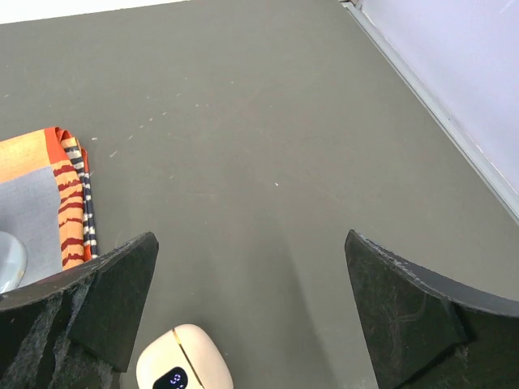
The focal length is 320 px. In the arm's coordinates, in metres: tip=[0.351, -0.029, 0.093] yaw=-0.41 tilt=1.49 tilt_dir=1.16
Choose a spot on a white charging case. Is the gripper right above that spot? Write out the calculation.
White charging case: at (182, 360)
Spot straight below the gripper: (254, 295)
Offset right in the image ≈ -0.039 m
Offset up in the image ≈ -0.042 m
Image right, in the arm's axes = (cos(yaw), sin(yaw)) = (cos(-0.41), sin(-0.41)) = (0.917, -0.399)
Image up, in the arm's axes = (-sin(yaw), cos(yaw)) = (0.399, 0.917)
Move = offset right × image right + offset up × image up = -0.039 × (0.917, -0.399) + (-0.042) × (0.399, 0.917) = (-0.053, -0.023) m
Goal = tip + move = (0.351, -0.029) + (-0.053, -0.023) = (0.298, -0.052) m
Length of the move = √((-0.053)² + (-0.023)²) = 0.058 m
Lined up (within 0.02 m)? 0.058 ≥ 0.02, so no
